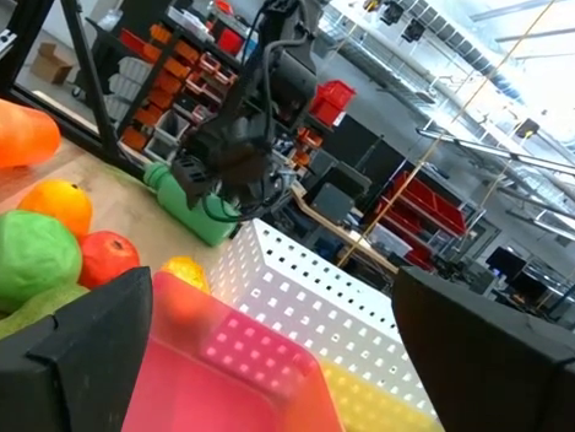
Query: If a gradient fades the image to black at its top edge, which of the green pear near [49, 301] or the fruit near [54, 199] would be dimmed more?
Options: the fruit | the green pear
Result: the fruit
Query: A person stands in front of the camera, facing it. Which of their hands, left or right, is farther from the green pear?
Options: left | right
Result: left
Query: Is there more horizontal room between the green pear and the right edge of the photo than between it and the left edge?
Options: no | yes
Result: yes
